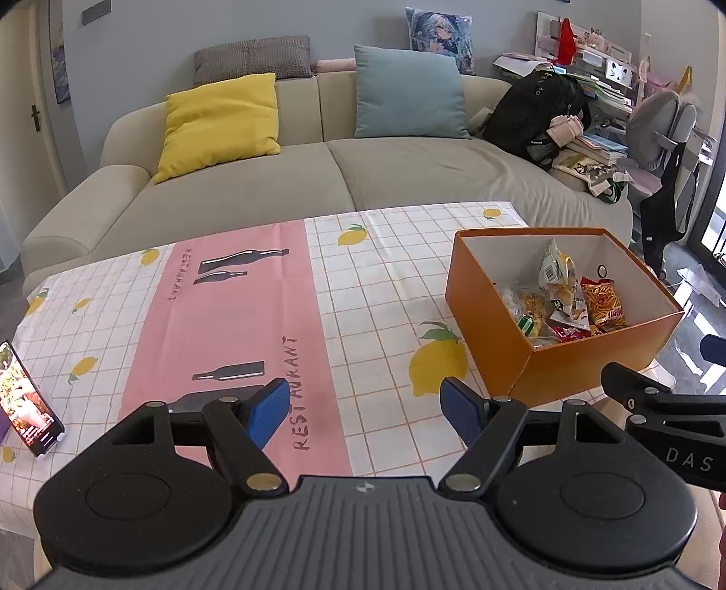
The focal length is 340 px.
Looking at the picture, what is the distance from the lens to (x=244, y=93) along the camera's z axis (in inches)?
39.28

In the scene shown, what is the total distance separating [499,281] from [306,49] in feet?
4.27

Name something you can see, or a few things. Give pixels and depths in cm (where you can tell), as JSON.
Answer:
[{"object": "desk", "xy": [236, 327], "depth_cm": 46.5}, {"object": "open orange cardboard box", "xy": [591, 357], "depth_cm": 30.7}, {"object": "phone", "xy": [28, 399]}, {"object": "snack packets", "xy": [563, 300], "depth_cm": 42.5}]

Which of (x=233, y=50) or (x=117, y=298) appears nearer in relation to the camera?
(x=117, y=298)

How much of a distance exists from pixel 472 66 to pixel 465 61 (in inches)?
2.40

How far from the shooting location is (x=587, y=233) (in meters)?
0.46

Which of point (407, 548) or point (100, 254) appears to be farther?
point (100, 254)

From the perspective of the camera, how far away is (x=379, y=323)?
0.47 metres

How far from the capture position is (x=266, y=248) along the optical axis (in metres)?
0.62

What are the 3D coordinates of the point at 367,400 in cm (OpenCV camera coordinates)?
(0.3, 11.1, 37.8)

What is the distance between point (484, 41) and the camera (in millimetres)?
1238

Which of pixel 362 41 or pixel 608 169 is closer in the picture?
pixel 608 169

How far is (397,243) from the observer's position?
2.050 feet

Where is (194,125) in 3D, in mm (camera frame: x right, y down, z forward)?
(-602, -632, 966)

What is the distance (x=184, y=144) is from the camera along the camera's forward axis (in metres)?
0.94

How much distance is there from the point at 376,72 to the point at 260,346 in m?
1.16

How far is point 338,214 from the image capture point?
2.357 feet

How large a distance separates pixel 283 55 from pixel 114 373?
1.32 metres
